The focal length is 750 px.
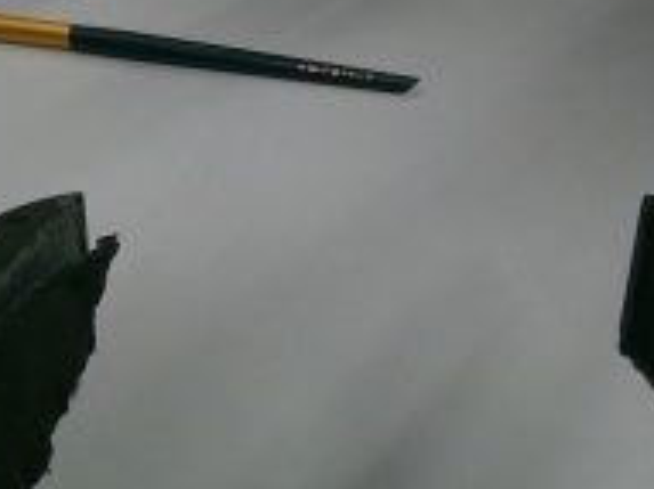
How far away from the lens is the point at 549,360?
0.613 feet

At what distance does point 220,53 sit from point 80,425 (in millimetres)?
124

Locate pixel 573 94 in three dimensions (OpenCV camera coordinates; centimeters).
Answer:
(8.1, -5.0, 24.7)

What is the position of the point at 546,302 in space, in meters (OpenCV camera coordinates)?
(0.056, 0.015, 0.197)

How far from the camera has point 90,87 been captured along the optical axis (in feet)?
0.725

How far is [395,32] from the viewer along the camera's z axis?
25.5 cm

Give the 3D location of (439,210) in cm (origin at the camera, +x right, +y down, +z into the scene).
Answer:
(3.1, -1.0, 21.0)

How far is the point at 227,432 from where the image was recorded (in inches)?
6.48

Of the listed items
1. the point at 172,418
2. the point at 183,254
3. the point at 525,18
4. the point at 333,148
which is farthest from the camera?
the point at 525,18

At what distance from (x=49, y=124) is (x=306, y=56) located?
8.5 cm

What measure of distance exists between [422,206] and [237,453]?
0.086 meters

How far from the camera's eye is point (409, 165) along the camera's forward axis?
8.61 inches

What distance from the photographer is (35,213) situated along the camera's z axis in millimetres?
85

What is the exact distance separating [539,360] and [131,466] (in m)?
0.099

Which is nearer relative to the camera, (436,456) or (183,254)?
(436,456)

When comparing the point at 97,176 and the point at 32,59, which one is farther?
the point at 32,59

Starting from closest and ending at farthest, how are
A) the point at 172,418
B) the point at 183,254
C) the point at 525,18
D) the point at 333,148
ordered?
the point at 172,418
the point at 183,254
the point at 333,148
the point at 525,18

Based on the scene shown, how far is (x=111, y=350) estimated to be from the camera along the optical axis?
0.172 metres

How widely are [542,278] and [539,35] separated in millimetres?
106

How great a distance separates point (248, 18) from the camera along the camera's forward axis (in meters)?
0.249

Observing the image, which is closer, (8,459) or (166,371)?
(8,459)

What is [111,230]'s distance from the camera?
192 mm

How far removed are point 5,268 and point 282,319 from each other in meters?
0.113
